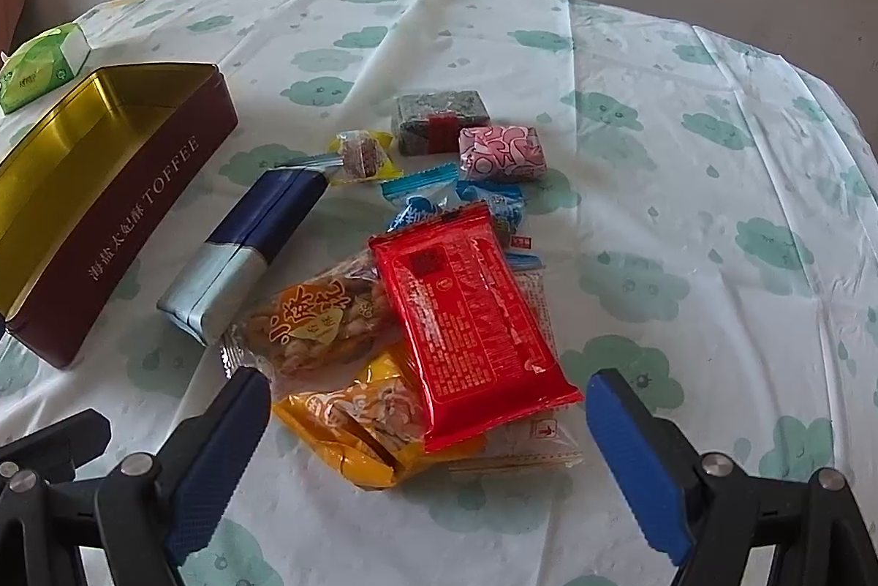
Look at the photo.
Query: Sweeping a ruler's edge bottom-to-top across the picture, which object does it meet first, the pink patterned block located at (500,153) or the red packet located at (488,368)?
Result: the red packet
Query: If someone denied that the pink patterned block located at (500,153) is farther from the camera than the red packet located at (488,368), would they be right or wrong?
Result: wrong
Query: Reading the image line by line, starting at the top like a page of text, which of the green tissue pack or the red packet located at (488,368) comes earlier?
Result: the green tissue pack
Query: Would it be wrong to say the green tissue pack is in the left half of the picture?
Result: no
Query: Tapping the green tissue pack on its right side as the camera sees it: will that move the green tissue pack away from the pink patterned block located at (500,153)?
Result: yes
